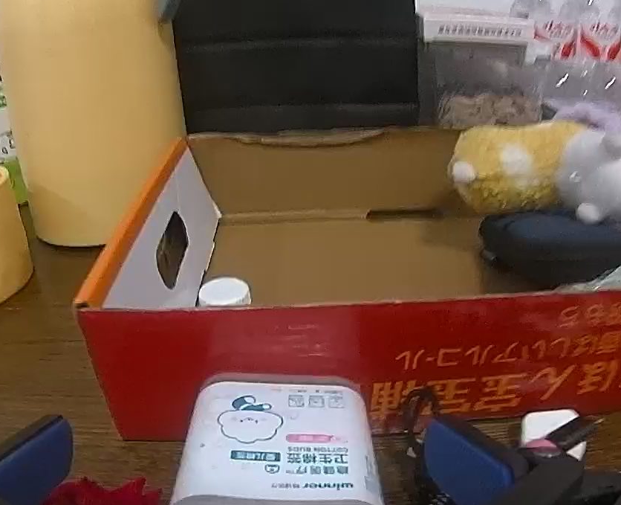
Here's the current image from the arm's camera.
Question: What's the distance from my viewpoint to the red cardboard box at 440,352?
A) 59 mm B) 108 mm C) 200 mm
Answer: C

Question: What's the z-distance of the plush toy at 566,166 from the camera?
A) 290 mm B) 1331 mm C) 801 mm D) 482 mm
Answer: A

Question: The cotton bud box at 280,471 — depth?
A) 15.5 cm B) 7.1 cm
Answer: A

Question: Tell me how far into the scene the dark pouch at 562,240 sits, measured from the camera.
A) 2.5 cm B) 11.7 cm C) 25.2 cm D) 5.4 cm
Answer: C

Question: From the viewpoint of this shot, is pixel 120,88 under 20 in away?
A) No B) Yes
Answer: B

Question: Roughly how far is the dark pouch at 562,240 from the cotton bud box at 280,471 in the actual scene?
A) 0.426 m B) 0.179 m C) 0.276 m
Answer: B

